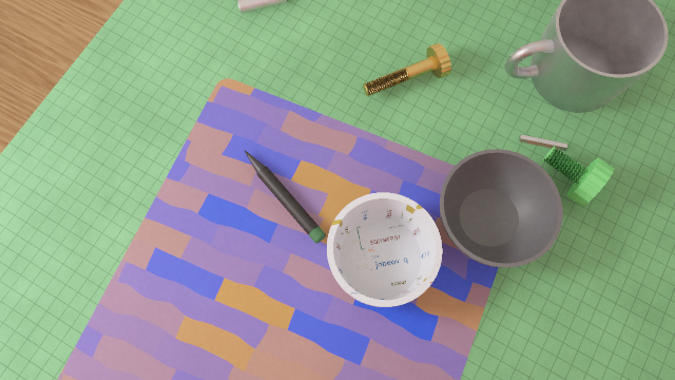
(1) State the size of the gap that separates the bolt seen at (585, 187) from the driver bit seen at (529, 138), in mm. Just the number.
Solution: 12
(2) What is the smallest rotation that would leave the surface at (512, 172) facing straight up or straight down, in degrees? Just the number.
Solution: 62
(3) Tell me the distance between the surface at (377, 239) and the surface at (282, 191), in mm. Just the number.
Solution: 86
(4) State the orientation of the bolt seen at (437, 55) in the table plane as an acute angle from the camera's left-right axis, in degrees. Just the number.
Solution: 24
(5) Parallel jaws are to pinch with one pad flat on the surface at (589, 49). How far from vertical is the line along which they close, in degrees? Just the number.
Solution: 0
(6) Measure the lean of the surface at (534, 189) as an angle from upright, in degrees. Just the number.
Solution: 27
